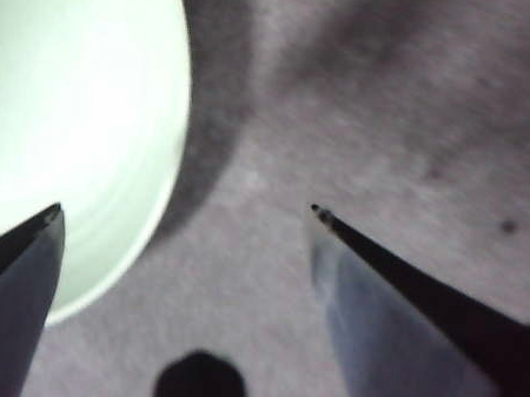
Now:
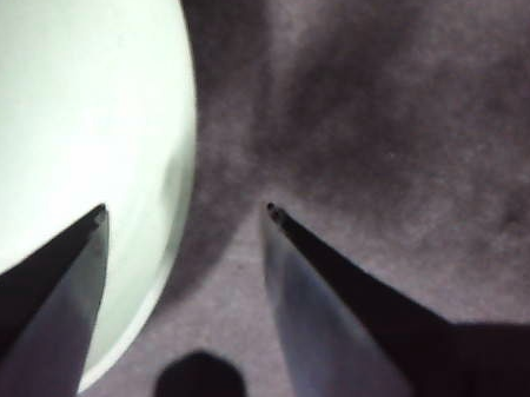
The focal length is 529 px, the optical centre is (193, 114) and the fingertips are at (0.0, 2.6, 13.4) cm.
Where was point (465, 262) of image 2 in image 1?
[397, 207]
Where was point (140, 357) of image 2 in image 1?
[134, 282]
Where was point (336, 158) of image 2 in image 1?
[301, 122]
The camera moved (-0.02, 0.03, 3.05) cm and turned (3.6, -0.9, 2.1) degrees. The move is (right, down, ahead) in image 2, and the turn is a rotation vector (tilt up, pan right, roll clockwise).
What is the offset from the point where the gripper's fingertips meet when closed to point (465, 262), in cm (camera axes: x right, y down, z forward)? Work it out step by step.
Same point in image 1: (397, 207)
Lens distortion: small
Corrected for the turn = (397, 207) rotated by (-3.6, 0.9, -2.1) degrees = (413, 235)
Disparity in x = 413 - 465 = -52 px
Pixels from centre = 413 - 193 = 220 px
Depth = (focal length * move right - pixels from centre * move ahead) / disparity = (529 * (-0.02) - 220 * 3.05) / (-52) = (-10.58 - 671) / (-52) = -681.58 / (-52) = 13.1 cm
Right of the camera = (x - centre x) * depth / focal length = (465 - 193) * 13.1 / 529 = 6.7 cm
Down from the camera = (y - centre y) * depth / focal length = (262 - 114) * 13.1 / 529 = 3.7 cm
Offset = (right, down, depth) - fingertips = (6.7, 3.7, 13.1) - (0.0, 2.6, 13.4) = (6.7, 1.1, -0.3) cm
Between the fingers? no
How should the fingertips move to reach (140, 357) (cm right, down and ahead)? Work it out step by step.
Same point in image 1: (134, 282)
Lens distortion: small
Corrected for the turn = (134, 282) rotated by (-3.6, 0.9, -2.1) degrees = (148, 321)
Disparity in y = 321 - 357 = -36 px
Pixels from centre = 321 - 114 = 207 px
Depth = (focal length * move down - pixels from centre * move ahead) / disparity = (529 * 0.03 - 207 * 3.05) / (-36) = (15.87 - 631.35) / (-36) = -615.48 / (-36) = 17.1 cm
Right of the camera = (x - centre x) * depth / focal length = (140 - 193) * 17.1 / 529 = -1.7 cm
Down from the camera = (y - centre y) * depth / focal length = (357 - 114) * 17.1 / 529 = 7.9 cm
Offset = (right, down, depth) - fingertips = (-1.7, 7.9, 17.1) - (0.0, 2.6, 13.4) = (-1.7, 5.3, 3.7) cm
Between the fingers? no
